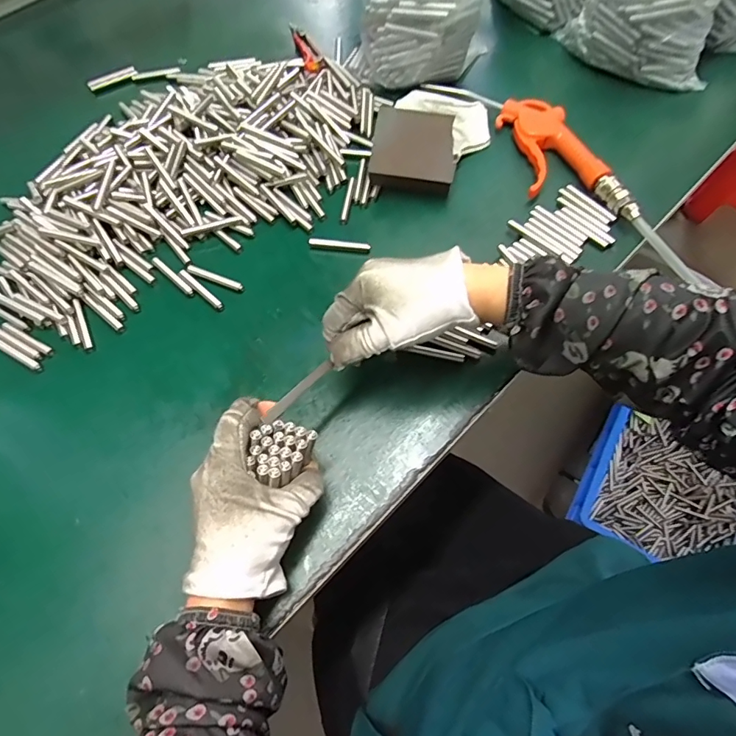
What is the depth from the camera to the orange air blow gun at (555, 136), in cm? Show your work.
Edges: (533, 99), (630, 221)
Actual size across the line of sight: about 15.4 cm
Size in the image = sqrt((630 - 533)^2 + (221 - 99)^2) = 156 px
Focal length: about 460 px
Depth = focal length * actual size / size in the image = 460 * 15.4 / 156 = 45.4 cm
